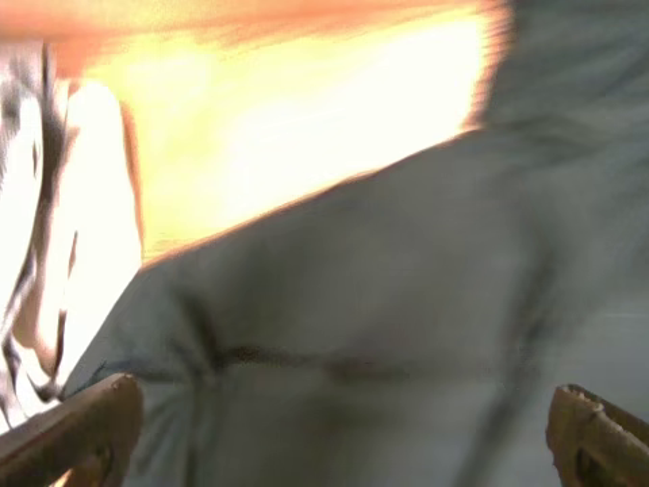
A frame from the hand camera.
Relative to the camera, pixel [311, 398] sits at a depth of 10.6 in.
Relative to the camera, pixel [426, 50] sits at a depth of 10.7 in.
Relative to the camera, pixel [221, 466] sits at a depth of 10.7 in.
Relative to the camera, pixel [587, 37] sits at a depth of 10.2 in.
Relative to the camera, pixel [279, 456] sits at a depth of 10.6 in.
